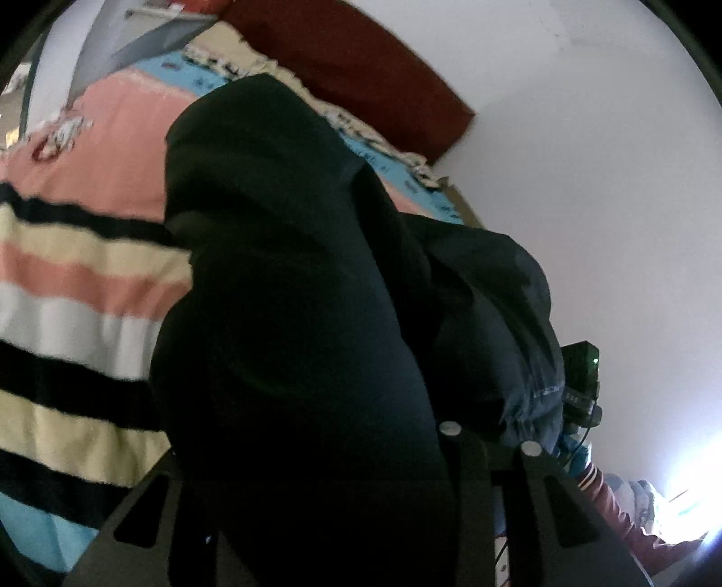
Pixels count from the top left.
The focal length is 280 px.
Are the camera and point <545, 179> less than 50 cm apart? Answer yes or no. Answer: no
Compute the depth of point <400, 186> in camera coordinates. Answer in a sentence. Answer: Point <400, 186> sits about 102.8 cm away.
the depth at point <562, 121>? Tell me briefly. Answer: 90.3 cm from the camera.
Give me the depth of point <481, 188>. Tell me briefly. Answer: Estimated at 128.2 cm.
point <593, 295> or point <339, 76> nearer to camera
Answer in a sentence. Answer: The nearer one is point <593, 295>.
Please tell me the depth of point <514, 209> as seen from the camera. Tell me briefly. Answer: Roughly 111.5 cm from the viewpoint.
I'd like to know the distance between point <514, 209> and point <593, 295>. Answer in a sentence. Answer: They're about 55.8 cm apart.
